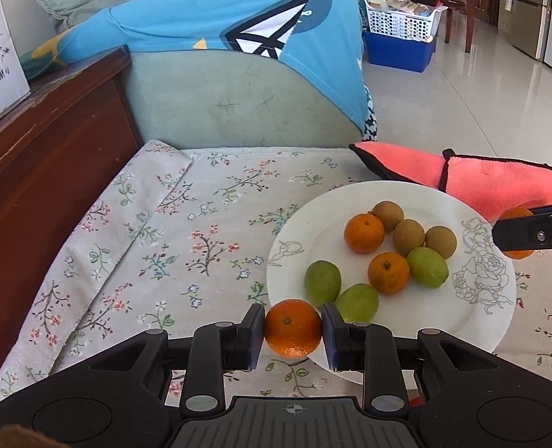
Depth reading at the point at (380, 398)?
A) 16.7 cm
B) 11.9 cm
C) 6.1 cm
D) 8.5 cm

C

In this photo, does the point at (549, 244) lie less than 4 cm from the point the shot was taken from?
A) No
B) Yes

A

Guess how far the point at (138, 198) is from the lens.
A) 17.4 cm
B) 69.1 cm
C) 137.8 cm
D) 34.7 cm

D

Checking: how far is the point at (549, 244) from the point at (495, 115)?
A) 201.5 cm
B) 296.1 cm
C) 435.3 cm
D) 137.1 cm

D

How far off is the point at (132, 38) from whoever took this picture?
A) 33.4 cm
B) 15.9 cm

A

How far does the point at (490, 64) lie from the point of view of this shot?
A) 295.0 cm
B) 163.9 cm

B

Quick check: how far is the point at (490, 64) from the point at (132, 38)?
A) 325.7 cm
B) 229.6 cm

B

